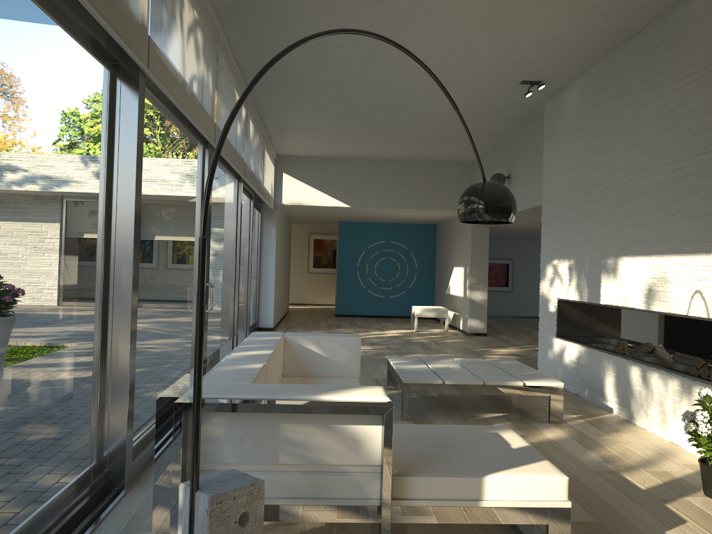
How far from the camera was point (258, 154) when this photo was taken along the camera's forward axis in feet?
26.6

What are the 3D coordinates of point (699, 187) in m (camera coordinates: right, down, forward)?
(2.23, -0.47, 4.01)

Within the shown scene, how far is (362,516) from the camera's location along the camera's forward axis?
227cm

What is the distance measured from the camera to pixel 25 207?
7.24 ft

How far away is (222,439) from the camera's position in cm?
225

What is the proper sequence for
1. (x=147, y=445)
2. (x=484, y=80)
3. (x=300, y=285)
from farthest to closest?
1. (x=300, y=285)
2. (x=484, y=80)
3. (x=147, y=445)

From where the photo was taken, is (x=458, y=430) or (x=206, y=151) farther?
(x=206, y=151)

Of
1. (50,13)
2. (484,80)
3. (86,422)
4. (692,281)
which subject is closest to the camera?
(50,13)

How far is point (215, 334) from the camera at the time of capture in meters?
5.67

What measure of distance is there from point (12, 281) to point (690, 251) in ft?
12.8

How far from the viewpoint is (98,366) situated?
117 inches

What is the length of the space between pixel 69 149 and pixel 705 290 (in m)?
3.71

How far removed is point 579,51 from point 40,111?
4493 mm

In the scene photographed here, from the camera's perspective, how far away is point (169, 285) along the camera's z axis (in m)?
3.93

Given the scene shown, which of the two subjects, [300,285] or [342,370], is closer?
[342,370]

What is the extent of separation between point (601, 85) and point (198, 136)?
3.53 metres

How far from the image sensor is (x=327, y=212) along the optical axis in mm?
11992

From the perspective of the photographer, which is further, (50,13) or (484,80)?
(484,80)

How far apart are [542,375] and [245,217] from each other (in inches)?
184

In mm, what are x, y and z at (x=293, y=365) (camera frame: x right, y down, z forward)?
(-428, 731, 4240)

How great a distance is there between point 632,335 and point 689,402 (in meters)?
5.23

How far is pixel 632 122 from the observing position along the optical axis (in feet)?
16.1

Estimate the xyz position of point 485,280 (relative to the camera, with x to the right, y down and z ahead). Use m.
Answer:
(2.29, 0.38, 10.89)
